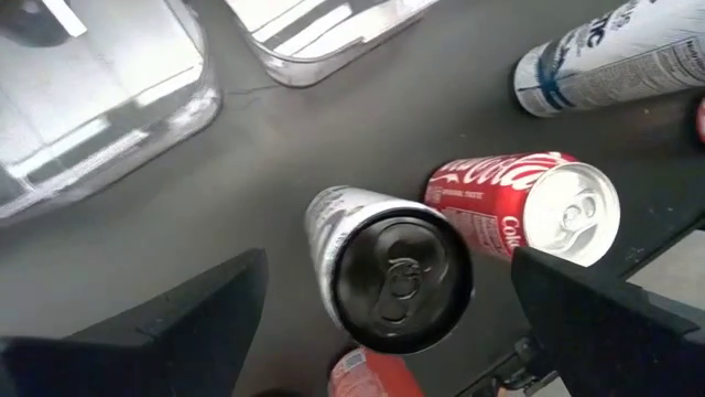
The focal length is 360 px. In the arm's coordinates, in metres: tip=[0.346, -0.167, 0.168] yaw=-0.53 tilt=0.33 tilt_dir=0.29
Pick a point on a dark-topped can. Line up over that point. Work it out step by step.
Dark-topped can: at (388, 270)
Spot straight below the gripper: (372, 249)
Gap right in the image ≈ 0.006 m
Gap up in the image ≈ -0.008 m
Image right, in the arm's axes = (cos(yaw), sin(yaw)) = (cos(-0.53), sin(-0.53)) = (0.863, -0.506)
Image up, in the arm's axes = (-sin(yaw), cos(yaw)) = (0.506, 0.863)
Move = gap right · image right + gap up · image up = 0.006 · (0.863, -0.506) + (-0.008) · (0.506, 0.863) = (0.001, -0.010) m
Goal = tip + move = (0.346, -0.167) + (0.001, -0.010) = (0.347, -0.177) m
Distance to move = √(0.001² + (-0.010)²) = 0.010 m
Lined up before the move (within 0.02 m)? 0.010 < 0.02, so yes
